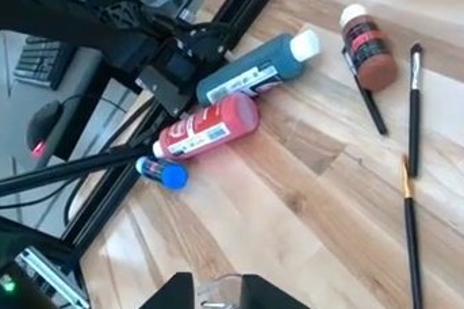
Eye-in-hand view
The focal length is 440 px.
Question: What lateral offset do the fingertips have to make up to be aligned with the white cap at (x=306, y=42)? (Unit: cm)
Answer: right by 13.1 centimetres

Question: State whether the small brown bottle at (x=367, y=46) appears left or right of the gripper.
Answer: right

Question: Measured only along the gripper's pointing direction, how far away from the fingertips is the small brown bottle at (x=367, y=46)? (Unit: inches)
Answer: 13.4 inches

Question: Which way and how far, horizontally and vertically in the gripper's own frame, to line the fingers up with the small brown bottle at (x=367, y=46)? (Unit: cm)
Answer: right by 16.7 centimetres and up by 6.0 centimetres

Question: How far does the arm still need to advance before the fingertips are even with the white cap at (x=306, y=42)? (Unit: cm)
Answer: 42.0 centimetres

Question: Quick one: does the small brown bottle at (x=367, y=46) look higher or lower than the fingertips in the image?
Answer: higher

